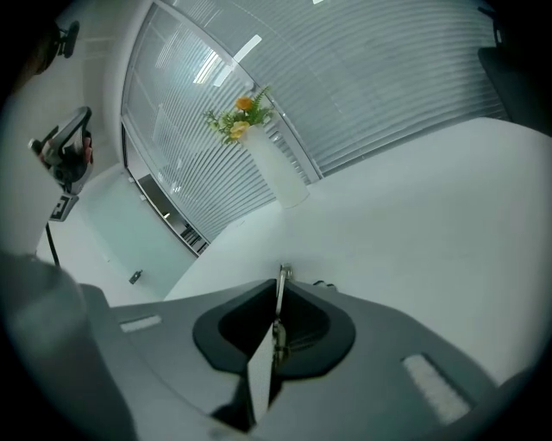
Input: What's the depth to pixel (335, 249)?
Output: Approx. 6.7 in.
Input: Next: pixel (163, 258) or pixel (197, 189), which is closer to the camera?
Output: Pixel (197, 189).
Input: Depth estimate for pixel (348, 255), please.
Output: Approx. 5.8 in.
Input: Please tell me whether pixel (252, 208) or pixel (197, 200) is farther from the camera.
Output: Pixel (197, 200).
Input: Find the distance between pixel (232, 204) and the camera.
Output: Approx. 26.7 in.
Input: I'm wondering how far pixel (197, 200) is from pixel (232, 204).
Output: Approx. 12.7 in.
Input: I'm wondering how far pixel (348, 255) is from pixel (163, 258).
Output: Approx. 85.5 in.
